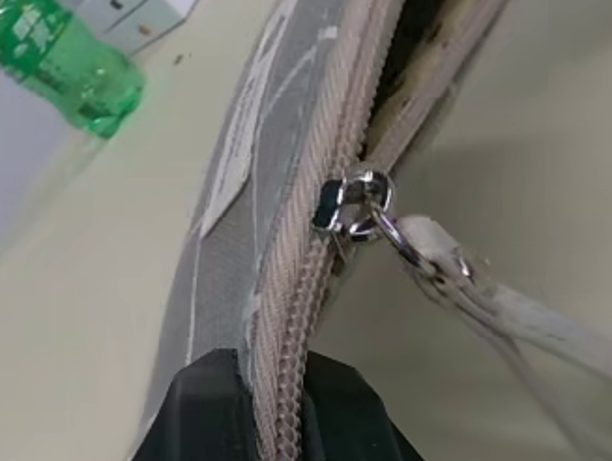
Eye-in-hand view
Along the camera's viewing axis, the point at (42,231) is 48.6 cm out.
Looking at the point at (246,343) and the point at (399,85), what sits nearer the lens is the point at (246,343).
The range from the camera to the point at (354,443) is 6.8 cm.
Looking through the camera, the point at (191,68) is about 45.1 cm away.
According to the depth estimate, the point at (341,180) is 8.2 cm from the camera.
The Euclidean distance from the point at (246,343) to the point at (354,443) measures 1.6 cm.
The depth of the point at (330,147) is 8.5 cm.
